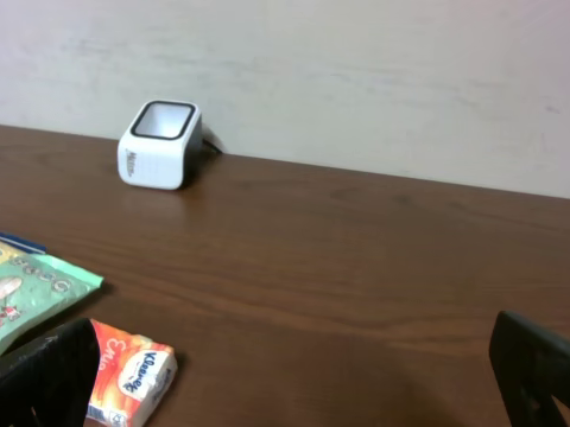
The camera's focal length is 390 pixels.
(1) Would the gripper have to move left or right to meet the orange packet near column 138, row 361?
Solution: left
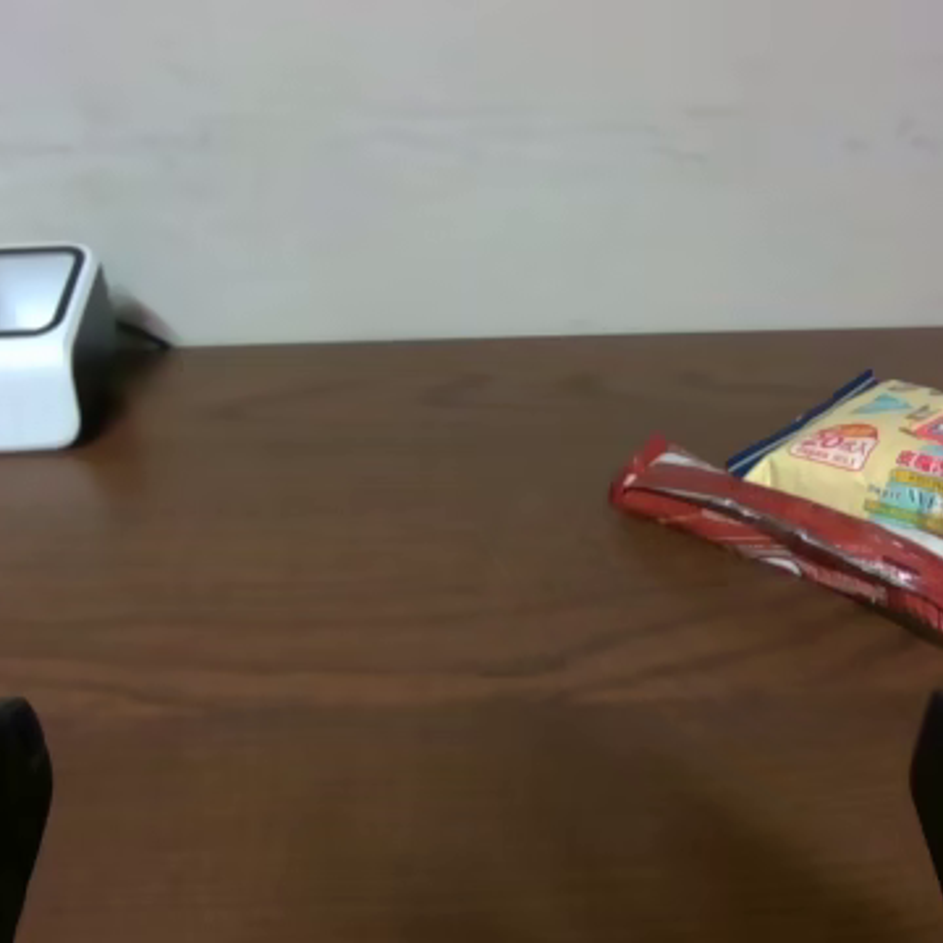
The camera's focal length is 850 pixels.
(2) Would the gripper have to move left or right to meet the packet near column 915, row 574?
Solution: right
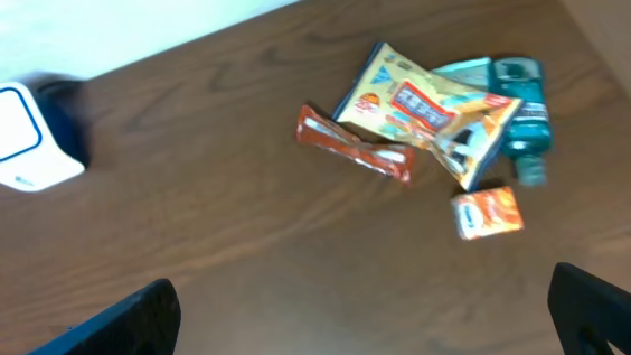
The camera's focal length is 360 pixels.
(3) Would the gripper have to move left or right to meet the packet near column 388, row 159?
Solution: right
